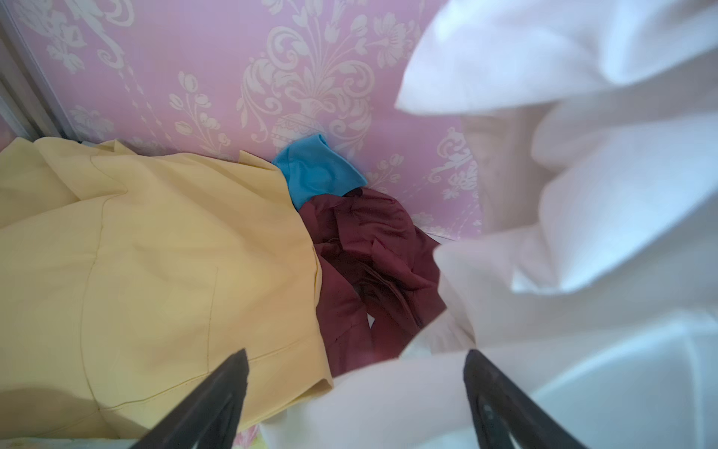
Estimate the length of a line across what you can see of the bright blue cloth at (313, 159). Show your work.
Physical span ≈ 9.9 cm
Endpoints: (302, 138), (330, 193)
Span in the image = √((330 − 302)² + (193 − 138)²) = 62 px
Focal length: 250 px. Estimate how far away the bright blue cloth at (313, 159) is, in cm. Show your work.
Distance from the camera = focal length × physical span / span in the image = 250 × 9.9 / 62 = 39.9 cm
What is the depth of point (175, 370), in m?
0.20
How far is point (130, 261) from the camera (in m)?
0.22
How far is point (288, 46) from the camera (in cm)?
28.1
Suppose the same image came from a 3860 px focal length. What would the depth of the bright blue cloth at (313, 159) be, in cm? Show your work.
Distance from the camera = focal length × physical span / span in the image = 3860 × 9.9 / 62 = 616.4 cm
